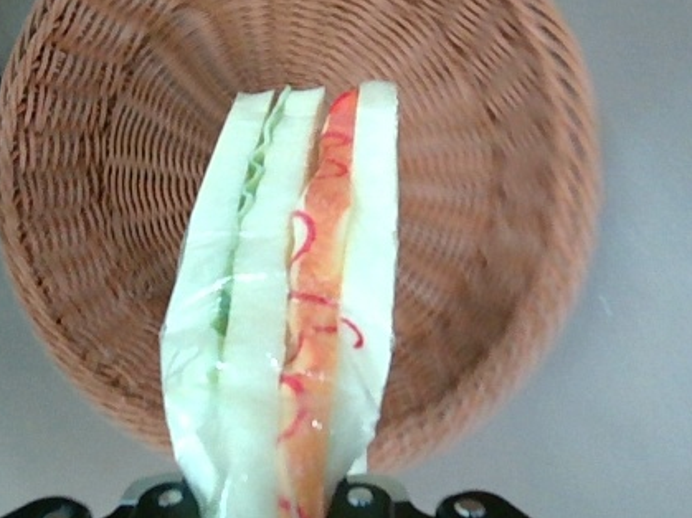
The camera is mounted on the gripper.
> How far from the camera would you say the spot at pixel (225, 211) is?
Approximately 0.162 m.
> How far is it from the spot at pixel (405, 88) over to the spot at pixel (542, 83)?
I'd say 0.070 m.
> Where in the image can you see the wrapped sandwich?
(284, 363)
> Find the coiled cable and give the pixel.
I don't see any coiled cable in this image.
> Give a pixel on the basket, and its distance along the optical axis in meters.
(119, 84), 0.347 m
